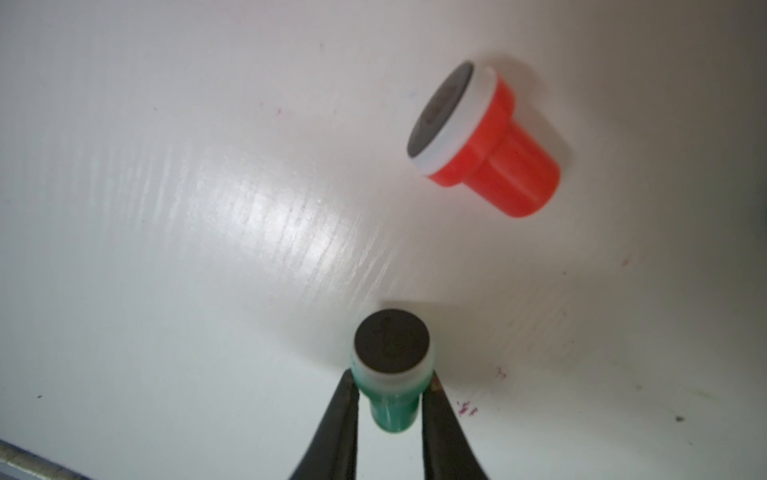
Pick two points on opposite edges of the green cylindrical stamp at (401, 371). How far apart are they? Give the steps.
Real size ≈ 2.6 cm
Endpoints: (351, 363), (431, 377)
Apparent size = sqrt((431 - 351)^2 + (377 - 363)^2) = 81 px
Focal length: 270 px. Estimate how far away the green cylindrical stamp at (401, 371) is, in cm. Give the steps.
Depth = focal length * real size / apparent size = 270 * 2.6 / 81 = 8.7 cm
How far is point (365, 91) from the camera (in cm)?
7.6
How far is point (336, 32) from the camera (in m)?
0.072
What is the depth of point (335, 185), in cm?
8.4
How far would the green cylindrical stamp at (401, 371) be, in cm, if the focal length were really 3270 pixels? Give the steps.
Depth = focal length * real size / apparent size = 3270 * 2.6 / 81 = 105.0 cm
